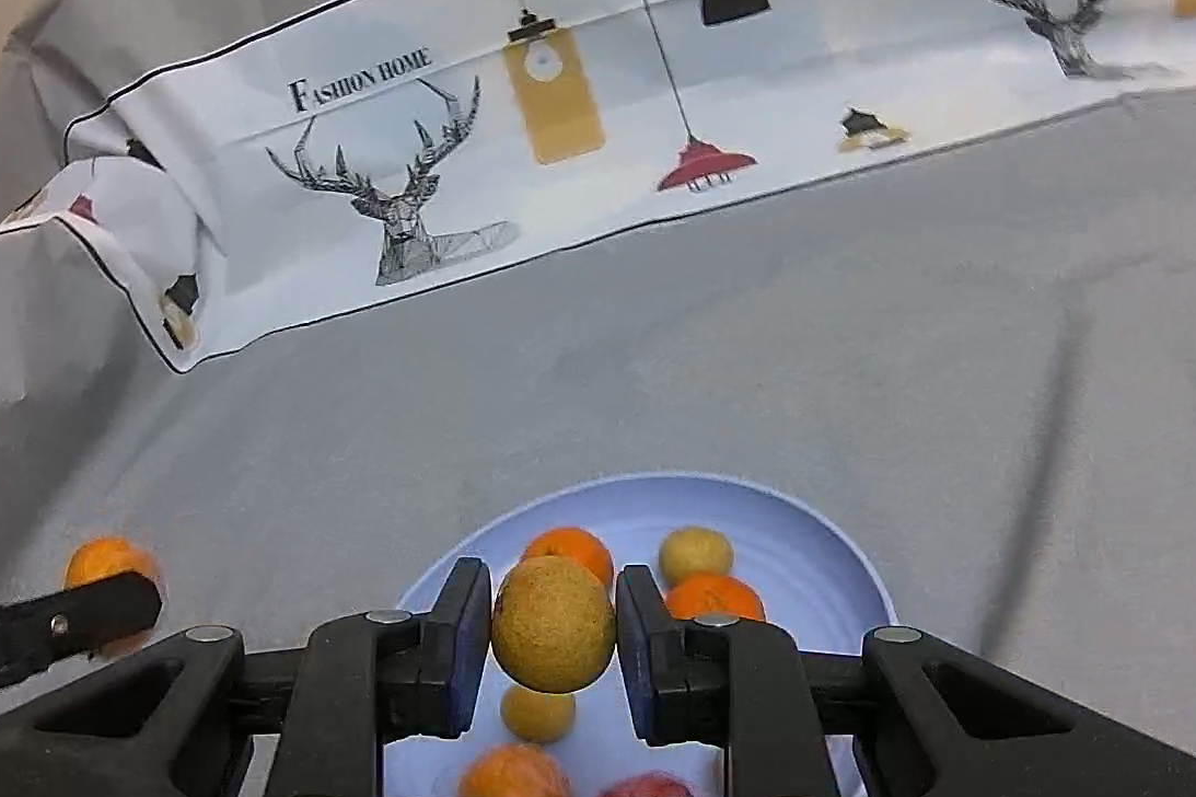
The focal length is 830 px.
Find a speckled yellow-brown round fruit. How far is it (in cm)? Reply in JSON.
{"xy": [553, 632], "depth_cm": 12.5}
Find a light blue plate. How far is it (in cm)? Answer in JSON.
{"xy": [814, 582], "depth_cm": 29.5}
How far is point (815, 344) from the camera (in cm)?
42.3
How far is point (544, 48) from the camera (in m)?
0.65
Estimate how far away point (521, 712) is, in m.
0.28
